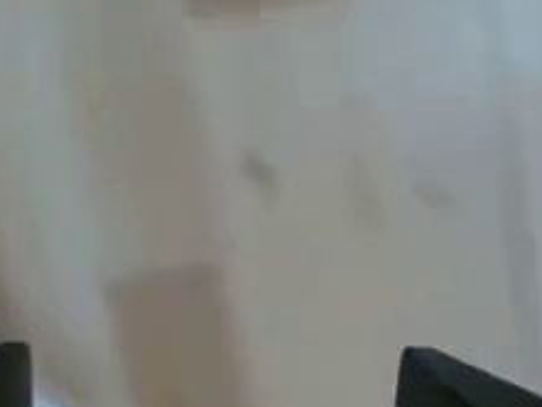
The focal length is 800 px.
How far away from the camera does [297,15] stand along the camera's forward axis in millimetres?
251

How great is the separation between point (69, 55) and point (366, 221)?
0.352 ft

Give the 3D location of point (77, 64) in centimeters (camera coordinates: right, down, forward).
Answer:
(-6.2, -4.4, 24.8)

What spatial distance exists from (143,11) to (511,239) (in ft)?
0.440

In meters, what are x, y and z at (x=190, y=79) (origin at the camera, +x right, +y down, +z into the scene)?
(-0.026, -0.039, 0.251)

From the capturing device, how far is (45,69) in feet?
0.813

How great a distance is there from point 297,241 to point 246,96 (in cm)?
4.8

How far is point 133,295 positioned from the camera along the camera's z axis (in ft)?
0.842

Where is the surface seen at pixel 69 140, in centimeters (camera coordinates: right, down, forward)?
(-6.5, -2.0, 25.0)

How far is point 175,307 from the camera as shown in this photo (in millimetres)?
258

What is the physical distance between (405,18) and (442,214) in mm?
61

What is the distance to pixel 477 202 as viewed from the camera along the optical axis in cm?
26.0

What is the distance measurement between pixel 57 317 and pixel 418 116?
0.131 m

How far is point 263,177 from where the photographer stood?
255 mm

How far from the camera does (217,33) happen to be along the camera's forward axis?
250 millimetres

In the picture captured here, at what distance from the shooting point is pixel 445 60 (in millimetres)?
254

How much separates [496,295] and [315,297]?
2.21 inches

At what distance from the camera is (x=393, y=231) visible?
259mm
